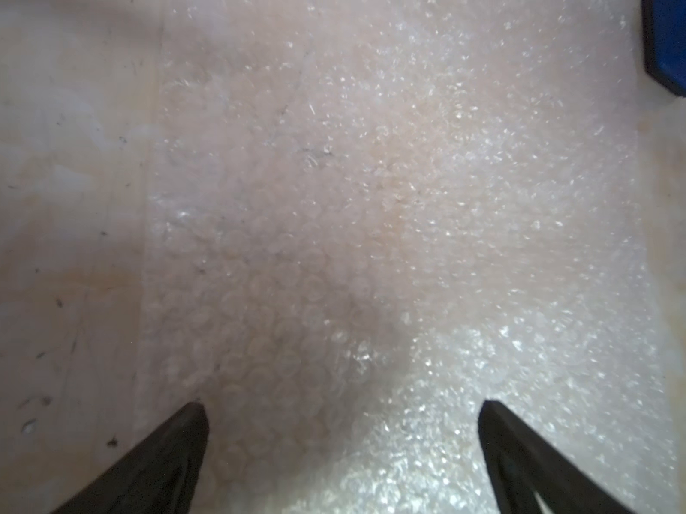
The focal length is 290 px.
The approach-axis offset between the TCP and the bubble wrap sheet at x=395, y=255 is 58 mm.
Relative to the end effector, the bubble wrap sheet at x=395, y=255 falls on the right.
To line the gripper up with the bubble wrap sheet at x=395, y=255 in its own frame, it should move 26 mm to the right and 26 mm up.
